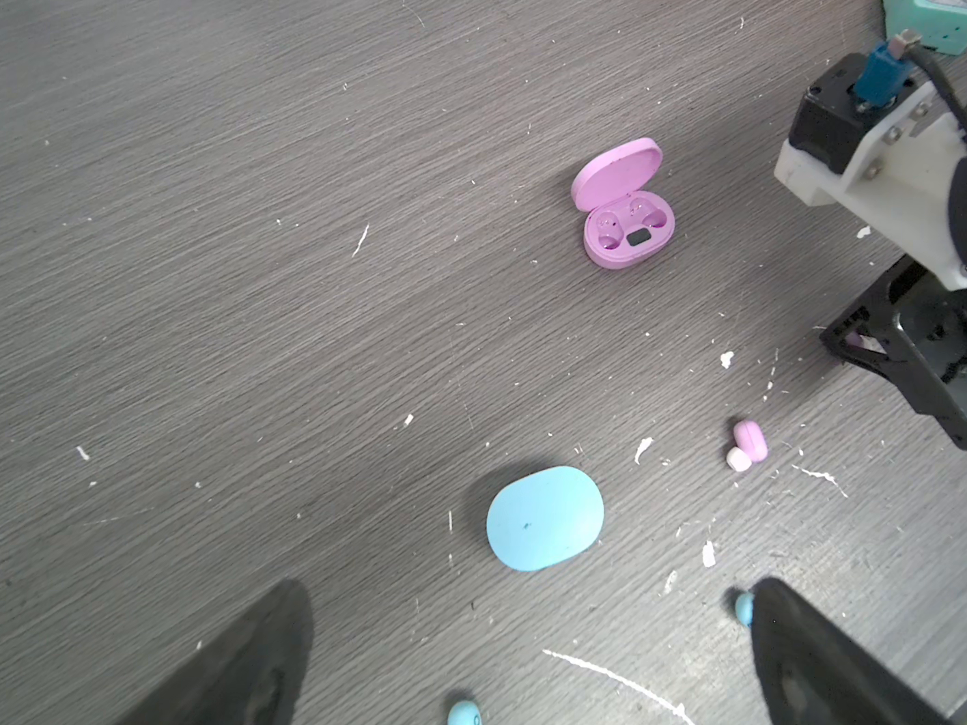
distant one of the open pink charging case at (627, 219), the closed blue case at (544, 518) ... the open pink charging case
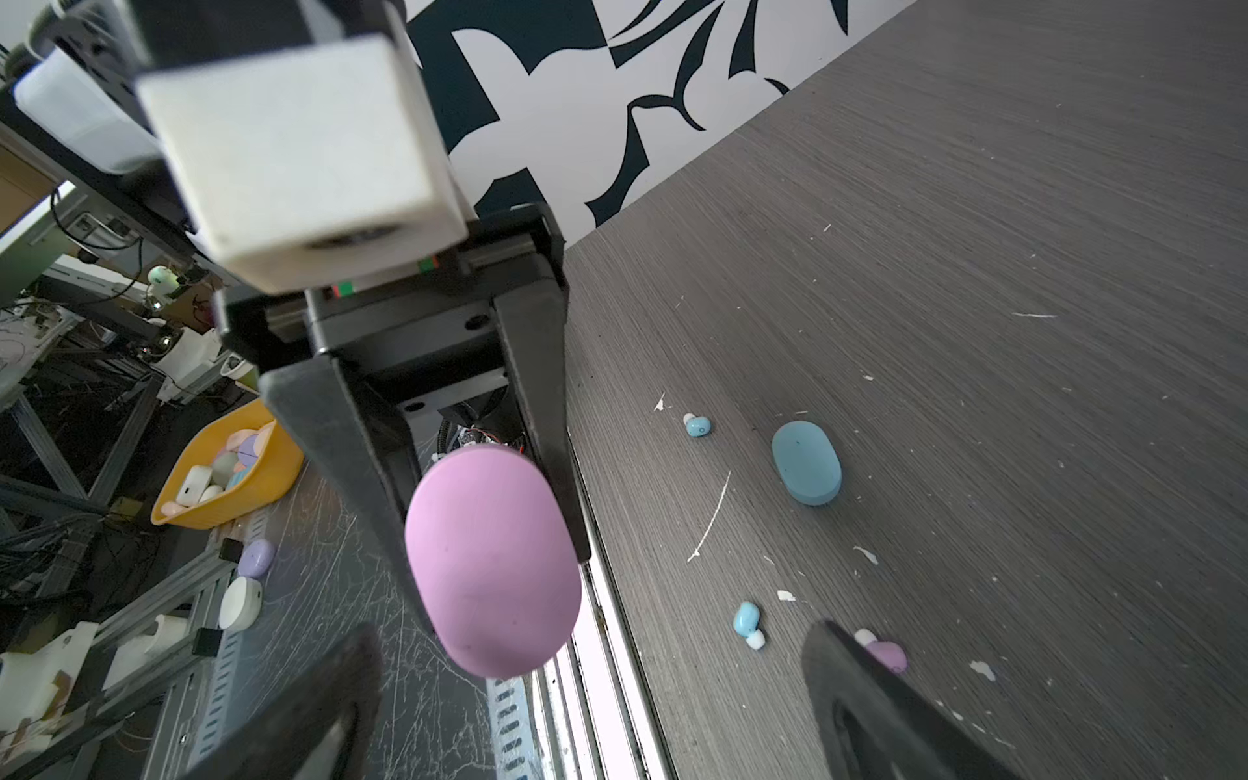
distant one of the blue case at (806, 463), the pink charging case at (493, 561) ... the blue case
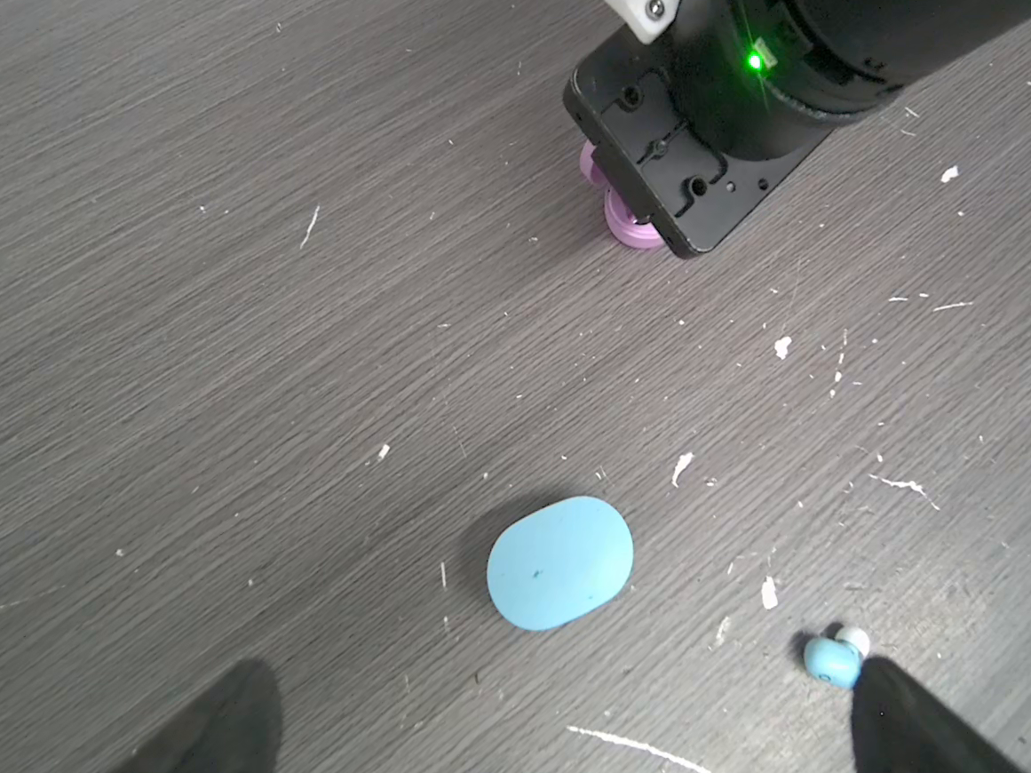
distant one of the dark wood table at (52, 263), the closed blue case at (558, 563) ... the dark wood table
